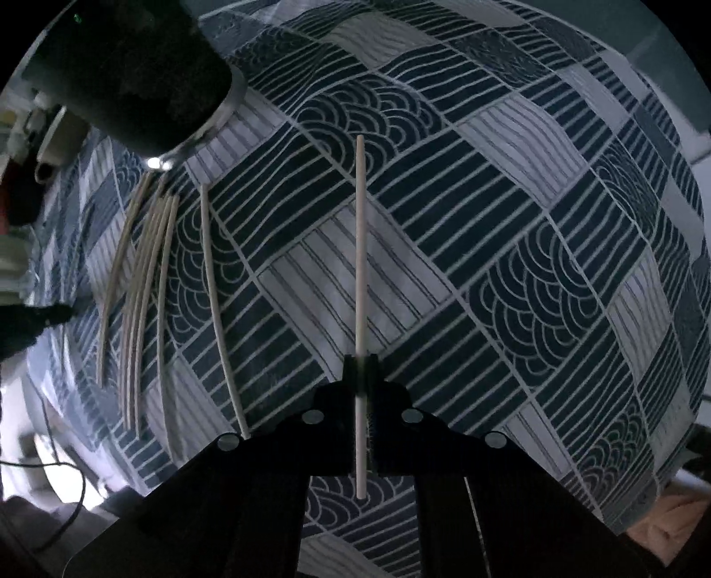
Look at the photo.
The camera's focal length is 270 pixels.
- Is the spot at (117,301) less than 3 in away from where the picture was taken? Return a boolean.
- false
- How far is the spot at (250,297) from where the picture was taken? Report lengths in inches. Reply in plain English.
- About 5.1 in from the camera.
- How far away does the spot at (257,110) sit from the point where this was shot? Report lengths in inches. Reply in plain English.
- About 5.5 in.
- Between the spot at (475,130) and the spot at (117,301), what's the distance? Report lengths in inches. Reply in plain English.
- Estimated: 10.1 in.
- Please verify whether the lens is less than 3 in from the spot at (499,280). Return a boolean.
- false
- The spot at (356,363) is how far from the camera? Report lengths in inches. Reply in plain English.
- Estimated at 4.5 in.
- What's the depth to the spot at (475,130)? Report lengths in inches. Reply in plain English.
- About 4.8 in.
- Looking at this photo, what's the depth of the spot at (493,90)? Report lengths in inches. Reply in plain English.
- Roughly 4.8 in from the viewpoint.
